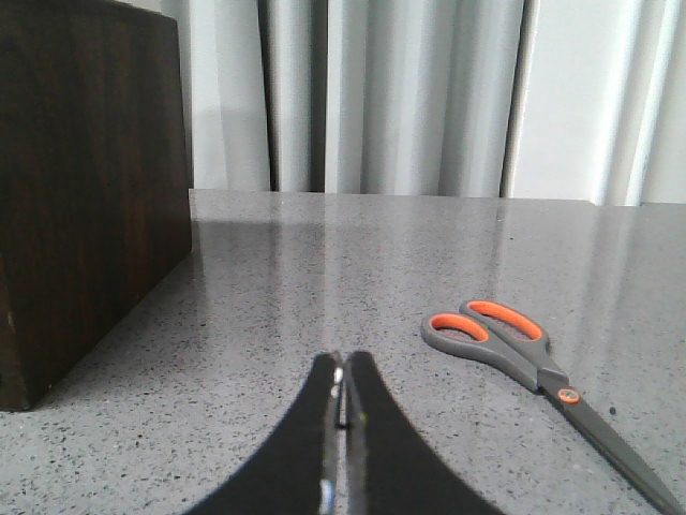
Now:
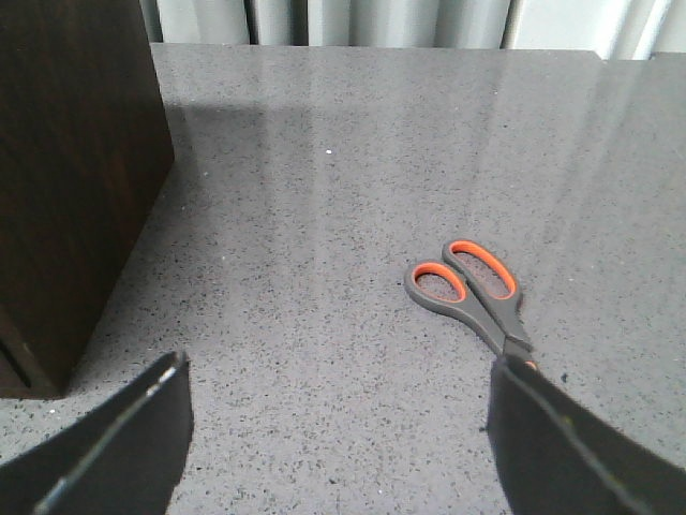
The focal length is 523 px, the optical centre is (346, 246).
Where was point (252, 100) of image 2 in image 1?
[269, 219]
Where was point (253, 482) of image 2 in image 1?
hidden
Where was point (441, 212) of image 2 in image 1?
[455, 288]
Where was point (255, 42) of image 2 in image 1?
[276, 190]
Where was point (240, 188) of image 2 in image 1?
[253, 269]
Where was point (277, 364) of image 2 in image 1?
[279, 391]
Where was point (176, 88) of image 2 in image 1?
[200, 212]
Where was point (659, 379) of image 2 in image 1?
out of view
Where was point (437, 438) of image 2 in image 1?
[470, 459]
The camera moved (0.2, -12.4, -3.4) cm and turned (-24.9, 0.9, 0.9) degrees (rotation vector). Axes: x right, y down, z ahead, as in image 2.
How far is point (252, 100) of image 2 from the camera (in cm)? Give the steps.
In image 1: (269, 219)
Lens distortion: small
Without the rotation = (269, 219) rotated by (24.9, -0.9, -0.9) degrees = (248, -29)
Parallax in y = -29 − 100 = -129 px
Pixels from centre = -29 − 246 = -275 px
Depth = (focal length × move down − pixels from centre × move ahead) / parallax = (523 × (-12.4) − (-275) × (-3.4)) / (-129) = (-6485.2 − 935) / (-129) = -7420.2 / (-129) = 57.5 cm
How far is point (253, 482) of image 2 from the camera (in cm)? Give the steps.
In image 1: hidden, so can't triangulate
Depth ≈ 28.2 cm
